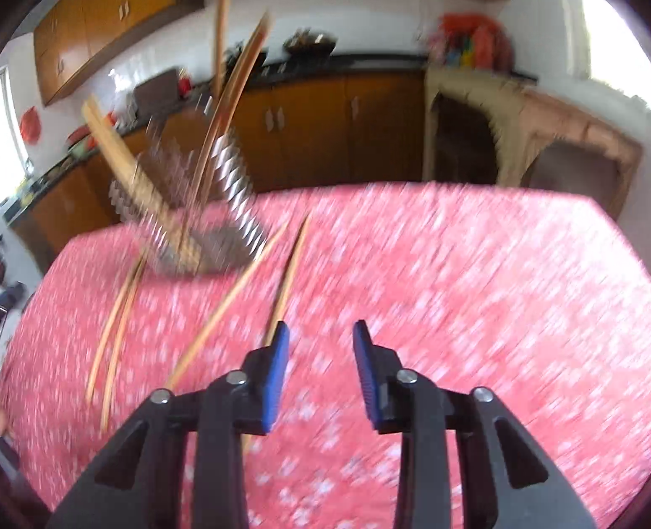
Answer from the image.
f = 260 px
From this vantage point, how far off is point (x=482, y=90)?
508 millimeters
From this vantage point, how far off is point (x=127, y=336)?
201 millimeters
From this vantage point, how far off is point (x=369, y=68)?
925 millimeters
From this vantage point, how far off is point (x=212, y=282)?
245 millimeters
From this vantage point, how far off is point (x=361, y=51)?
1223 millimeters
